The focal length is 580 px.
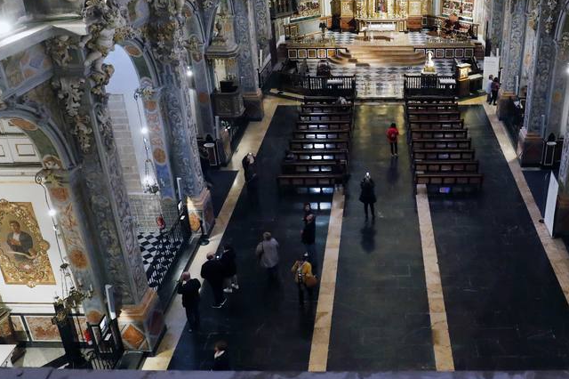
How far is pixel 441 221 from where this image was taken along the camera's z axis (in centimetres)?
1480

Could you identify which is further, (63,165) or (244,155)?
(244,155)

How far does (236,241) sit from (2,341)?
199 inches

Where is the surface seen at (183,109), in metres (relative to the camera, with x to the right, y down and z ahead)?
(-2.33, -1.96, 14.39)

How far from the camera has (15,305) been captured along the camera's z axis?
12.5 m

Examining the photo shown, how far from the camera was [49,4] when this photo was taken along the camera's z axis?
9232mm

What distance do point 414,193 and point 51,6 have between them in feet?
34.4

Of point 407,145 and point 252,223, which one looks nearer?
point 252,223

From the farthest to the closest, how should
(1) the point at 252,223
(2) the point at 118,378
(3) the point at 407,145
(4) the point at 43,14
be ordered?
(3) the point at 407,145 > (1) the point at 252,223 > (4) the point at 43,14 > (2) the point at 118,378

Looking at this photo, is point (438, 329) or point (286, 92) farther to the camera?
point (286, 92)

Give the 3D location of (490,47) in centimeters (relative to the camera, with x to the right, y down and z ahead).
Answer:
(1054, -726, 2772)

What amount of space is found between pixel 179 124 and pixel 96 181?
4.44 m

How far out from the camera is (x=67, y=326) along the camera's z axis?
10.9 m

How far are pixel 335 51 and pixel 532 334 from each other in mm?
21560

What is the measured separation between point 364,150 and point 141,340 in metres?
10.1

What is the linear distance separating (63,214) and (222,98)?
38.9ft

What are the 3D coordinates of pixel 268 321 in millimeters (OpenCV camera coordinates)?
(-224, 2608, 12120)

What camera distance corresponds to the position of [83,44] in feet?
30.6

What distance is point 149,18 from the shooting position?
43.3ft

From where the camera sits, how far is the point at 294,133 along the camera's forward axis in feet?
64.7

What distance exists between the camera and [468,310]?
1168 cm

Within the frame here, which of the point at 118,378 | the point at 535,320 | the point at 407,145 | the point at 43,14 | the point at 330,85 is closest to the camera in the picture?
the point at 118,378

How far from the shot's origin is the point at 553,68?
15425 millimetres
